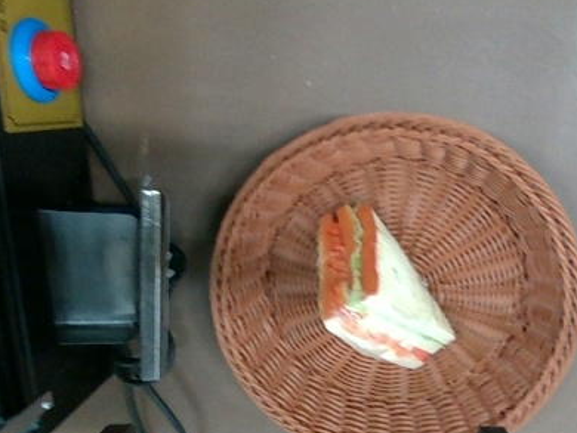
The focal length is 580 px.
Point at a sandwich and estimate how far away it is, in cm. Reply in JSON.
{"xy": [378, 288], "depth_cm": 37.3}
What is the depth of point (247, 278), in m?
0.485
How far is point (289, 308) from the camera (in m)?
0.507
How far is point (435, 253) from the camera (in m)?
0.478
